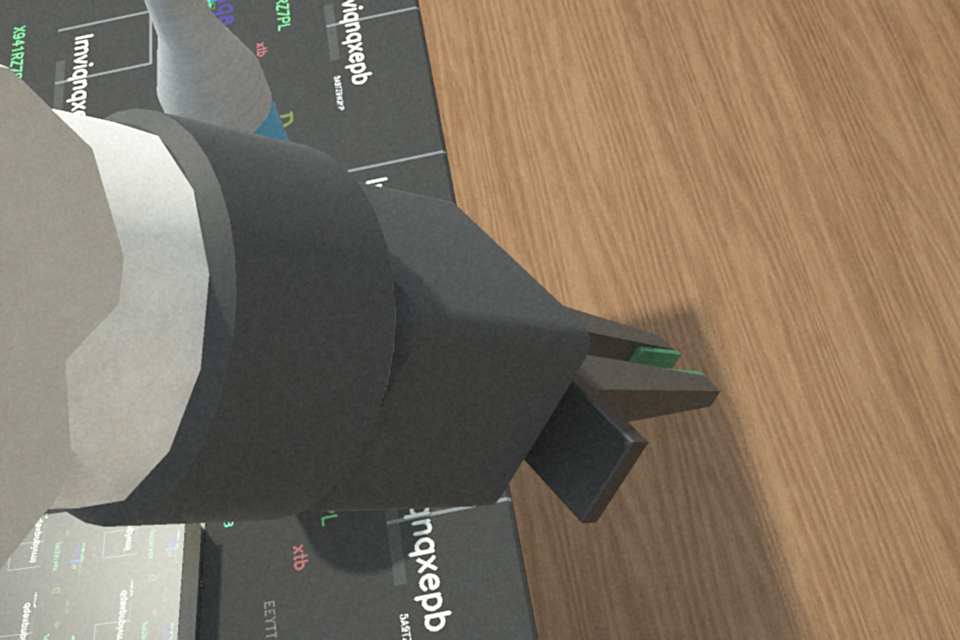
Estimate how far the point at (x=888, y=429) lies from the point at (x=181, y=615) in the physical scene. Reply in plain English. 95.8 centimeters
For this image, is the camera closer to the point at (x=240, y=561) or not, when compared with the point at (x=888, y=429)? yep
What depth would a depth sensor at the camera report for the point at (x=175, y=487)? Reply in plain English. The camera is 20.9 centimeters from the point at (x=175, y=487).
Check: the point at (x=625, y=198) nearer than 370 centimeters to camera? yep
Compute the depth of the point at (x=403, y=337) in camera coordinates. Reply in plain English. 23.3 centimeters from the camera.
